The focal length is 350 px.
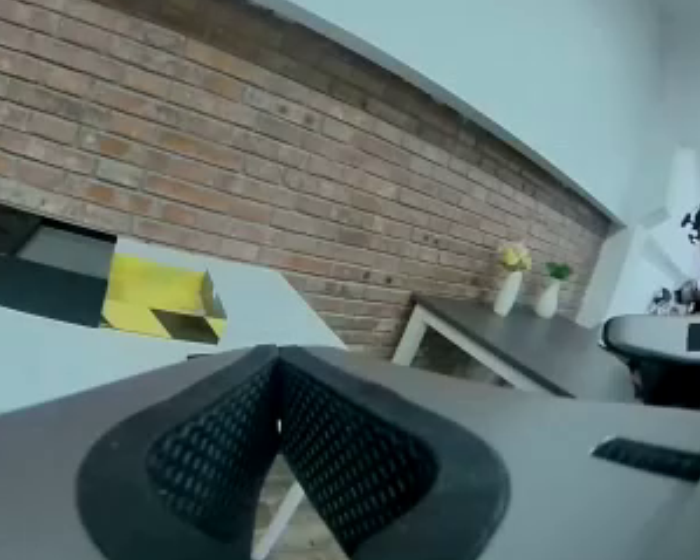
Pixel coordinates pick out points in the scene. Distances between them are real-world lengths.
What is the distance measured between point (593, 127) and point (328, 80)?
1.506 m

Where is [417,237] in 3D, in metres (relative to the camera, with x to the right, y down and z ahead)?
(0.248, -0.147, 1.307)

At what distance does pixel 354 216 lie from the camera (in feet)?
3.656

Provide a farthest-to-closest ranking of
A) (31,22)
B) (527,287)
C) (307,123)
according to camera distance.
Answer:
(527,287)
(307,123)
(31,22)

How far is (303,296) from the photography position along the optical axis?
44.49 inches

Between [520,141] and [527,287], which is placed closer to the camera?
[520,141]

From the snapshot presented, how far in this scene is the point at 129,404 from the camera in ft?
0.242

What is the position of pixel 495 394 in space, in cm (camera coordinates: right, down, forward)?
(3.6, 2.9, 9.1)

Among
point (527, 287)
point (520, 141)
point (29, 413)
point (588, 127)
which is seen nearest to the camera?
point (29, 413)

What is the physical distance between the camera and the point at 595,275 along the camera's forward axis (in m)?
2.543

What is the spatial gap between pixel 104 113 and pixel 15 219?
35.3cm

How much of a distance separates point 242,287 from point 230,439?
0.773m

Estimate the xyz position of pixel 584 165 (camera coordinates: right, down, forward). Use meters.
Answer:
(1.201, -0.500, 1.628)

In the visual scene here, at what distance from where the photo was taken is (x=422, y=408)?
0.084m

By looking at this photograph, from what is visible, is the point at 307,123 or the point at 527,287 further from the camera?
the point at 527,287

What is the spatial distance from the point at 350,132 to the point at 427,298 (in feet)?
2.317

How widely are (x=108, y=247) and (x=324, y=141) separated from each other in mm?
649

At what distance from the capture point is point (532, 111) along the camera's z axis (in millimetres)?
1237

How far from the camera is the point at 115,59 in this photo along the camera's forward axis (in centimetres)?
57.1

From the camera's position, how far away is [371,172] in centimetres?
108.3

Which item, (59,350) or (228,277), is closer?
(59,350)

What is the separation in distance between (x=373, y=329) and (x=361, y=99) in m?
0.818

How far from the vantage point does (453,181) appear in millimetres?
1304
